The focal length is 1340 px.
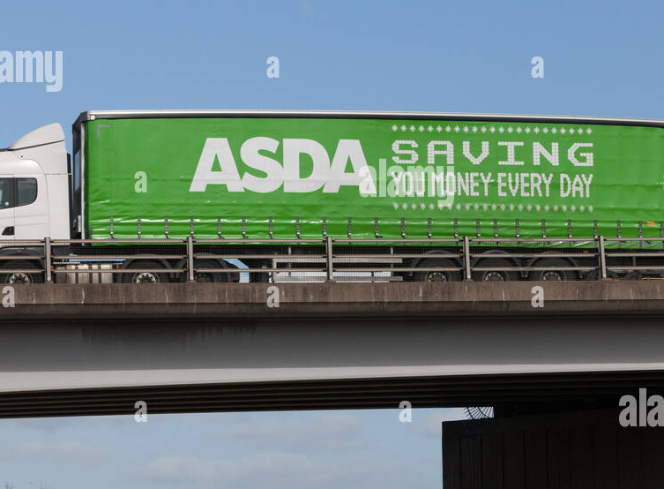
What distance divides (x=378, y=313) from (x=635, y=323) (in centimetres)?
503

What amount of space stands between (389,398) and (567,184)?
21.1 feet

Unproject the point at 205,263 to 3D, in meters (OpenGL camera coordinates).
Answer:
(-2.78, -0.41, -29.62)

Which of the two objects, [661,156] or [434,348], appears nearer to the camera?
[434,348]

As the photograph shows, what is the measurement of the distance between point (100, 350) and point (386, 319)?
5.16 metres

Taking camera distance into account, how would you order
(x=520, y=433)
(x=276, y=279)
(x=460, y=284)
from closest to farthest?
(x=460, y=284) < (x=276, y=279) < (x=520, y=433)

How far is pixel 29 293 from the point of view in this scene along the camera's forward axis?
22928 mm

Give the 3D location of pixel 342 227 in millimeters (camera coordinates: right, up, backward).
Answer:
(236, 381, -29702)

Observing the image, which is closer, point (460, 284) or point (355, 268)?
point (460, 284)

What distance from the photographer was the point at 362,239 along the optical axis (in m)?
29.5

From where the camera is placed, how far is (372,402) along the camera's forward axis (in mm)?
31054

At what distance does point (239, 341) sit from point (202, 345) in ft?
2.17

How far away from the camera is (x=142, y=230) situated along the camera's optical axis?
95.5 ft

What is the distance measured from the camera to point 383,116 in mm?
30302

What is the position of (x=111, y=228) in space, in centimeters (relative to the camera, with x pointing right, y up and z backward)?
(-474, 35, -2912)

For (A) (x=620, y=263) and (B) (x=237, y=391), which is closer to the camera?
(B) (x=237, y=391)

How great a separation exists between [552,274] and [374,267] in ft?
13.1

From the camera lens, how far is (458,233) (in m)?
30.0

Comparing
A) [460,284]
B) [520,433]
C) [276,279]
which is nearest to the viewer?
[460,284]

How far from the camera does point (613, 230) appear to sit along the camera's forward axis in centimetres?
3072

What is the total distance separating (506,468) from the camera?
3748 cm

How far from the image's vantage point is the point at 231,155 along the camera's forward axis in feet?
97.6

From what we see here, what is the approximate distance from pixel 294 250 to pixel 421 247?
9.21 ft
